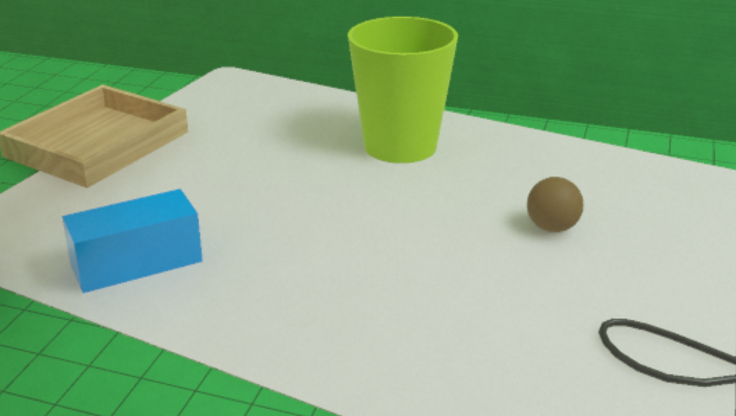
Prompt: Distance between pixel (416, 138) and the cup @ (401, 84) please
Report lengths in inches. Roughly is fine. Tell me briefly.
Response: approx 2 inches

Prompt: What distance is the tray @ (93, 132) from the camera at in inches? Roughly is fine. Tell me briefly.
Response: Roughly 32 inches from the viewpoint.

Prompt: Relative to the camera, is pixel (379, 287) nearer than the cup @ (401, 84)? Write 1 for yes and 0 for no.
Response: 1

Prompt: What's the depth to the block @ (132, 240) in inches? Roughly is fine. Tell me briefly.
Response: I'd say 24 inches.

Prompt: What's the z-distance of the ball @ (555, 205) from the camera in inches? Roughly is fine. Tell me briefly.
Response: That's 26 inches.

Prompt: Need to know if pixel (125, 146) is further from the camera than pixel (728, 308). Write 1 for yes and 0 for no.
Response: 1

